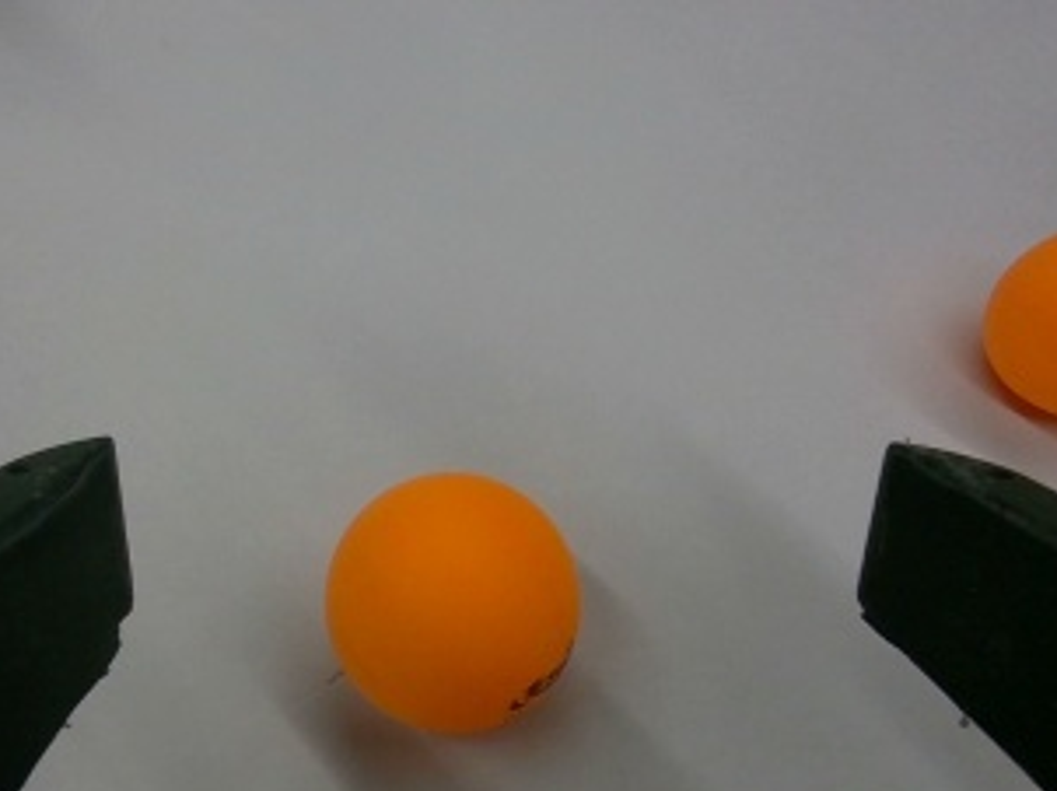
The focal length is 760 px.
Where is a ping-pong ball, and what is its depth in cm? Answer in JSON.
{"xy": [453, 582], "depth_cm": 10.5}
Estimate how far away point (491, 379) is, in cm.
16.8
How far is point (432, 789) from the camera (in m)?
0.12
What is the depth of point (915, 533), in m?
0.08
